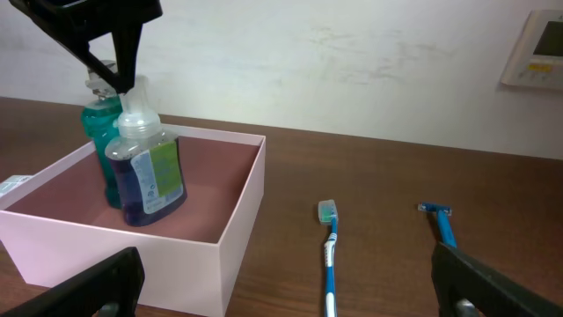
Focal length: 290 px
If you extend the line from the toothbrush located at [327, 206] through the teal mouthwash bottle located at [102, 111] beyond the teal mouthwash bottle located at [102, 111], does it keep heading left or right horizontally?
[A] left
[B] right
[A] left
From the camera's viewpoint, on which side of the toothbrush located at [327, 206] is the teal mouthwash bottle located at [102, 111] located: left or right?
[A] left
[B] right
[A] left
